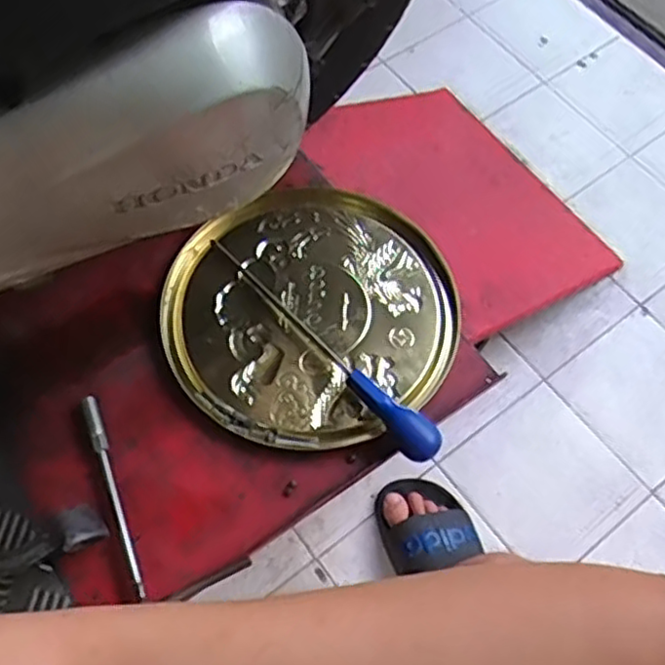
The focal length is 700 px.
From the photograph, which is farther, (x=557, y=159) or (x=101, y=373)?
(x=557, y=159)

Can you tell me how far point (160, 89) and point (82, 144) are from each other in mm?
47

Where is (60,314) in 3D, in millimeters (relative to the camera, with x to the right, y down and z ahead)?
(-247, -16, 630)

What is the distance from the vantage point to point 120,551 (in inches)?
20.65

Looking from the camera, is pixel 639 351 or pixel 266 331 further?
pixel 639 351

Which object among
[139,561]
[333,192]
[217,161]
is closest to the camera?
[217,161]

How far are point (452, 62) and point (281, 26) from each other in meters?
0.914

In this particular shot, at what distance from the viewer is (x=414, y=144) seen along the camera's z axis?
1.086 m

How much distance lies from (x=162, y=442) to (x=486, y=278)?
0.529 m

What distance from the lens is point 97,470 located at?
0.557 metres

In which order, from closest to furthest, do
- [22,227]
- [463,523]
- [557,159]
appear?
[22,227]
[463,523]
[557,159]

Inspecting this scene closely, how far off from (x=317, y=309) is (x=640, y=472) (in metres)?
0.545

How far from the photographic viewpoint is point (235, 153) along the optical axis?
0.379 metres

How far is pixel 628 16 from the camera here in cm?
135.9

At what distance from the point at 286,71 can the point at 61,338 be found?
360 millimetres

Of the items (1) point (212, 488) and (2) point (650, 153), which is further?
(2) point (650, 153)

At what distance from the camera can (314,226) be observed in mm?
679

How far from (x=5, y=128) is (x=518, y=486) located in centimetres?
76.2

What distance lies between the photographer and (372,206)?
0.691 m

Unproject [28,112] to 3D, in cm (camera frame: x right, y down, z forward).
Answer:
(-13.7, -9.9, 31.4)

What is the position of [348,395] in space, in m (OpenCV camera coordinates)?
(0.014, 0.054, 0.596)

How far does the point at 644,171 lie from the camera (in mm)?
1156

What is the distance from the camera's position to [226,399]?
1.946ft
